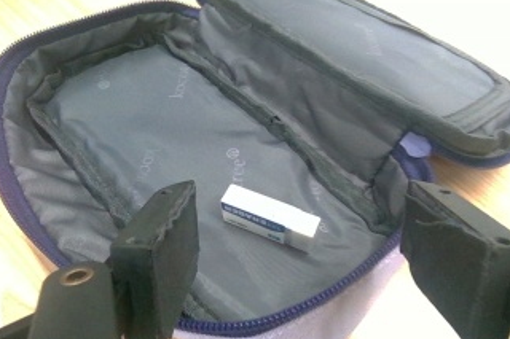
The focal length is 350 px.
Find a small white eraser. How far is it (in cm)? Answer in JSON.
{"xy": [270, 215], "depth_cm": 14.7}
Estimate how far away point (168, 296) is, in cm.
7.5
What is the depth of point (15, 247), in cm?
16.9
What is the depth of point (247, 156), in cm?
18.4
